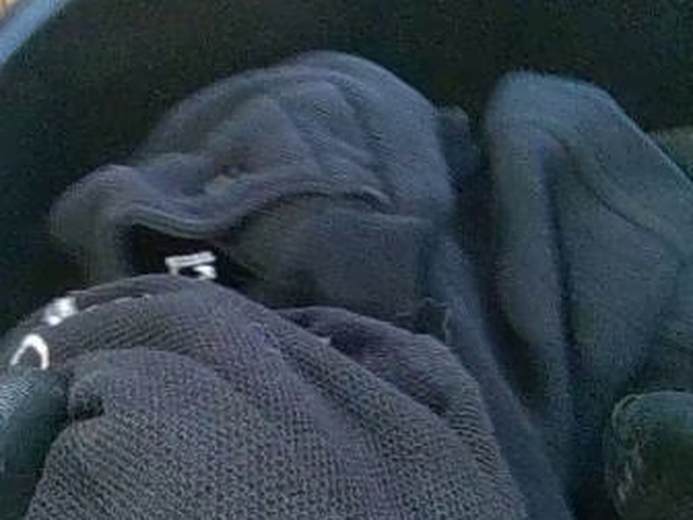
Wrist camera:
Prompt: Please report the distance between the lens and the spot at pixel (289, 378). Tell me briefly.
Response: The camera sees the spot at pixel (289, 378) at a depth of 10.0 cm.

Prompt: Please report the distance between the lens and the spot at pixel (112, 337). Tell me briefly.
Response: The camera sees the spot at pixel (112, 337) at a depth of 12.1 cm.

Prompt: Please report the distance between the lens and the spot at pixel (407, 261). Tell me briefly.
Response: The camera sees the spot at pixel (407, 261) at a depth of 16.7 cm.

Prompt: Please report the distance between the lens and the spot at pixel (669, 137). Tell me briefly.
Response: The camera sees the spot at pixel (669, 137) at a depth of 28.2 cm.

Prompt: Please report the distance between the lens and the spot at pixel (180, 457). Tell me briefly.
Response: The camera sees the spot at pixel (180, 457) at a depth of 8.7 cm.

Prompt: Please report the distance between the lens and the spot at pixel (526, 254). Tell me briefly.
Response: The camera sees the spot at pixel (526, 254) at a depth of 19.5 cm.

